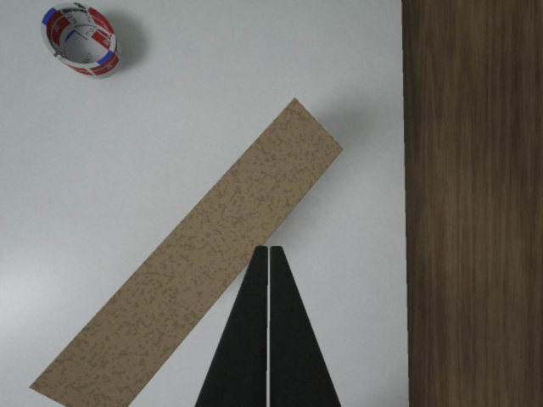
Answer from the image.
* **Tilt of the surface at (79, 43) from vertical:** 90 deg
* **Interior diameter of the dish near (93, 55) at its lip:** 5.1 cm
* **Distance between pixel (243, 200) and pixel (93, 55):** 23.5 cm
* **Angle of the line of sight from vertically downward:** 14 deg
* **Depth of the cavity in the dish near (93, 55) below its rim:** 2.2 cm
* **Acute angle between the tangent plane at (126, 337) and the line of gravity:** 90 deg
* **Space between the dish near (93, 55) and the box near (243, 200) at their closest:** 15.4 cm
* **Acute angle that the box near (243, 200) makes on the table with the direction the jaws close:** 49 deg
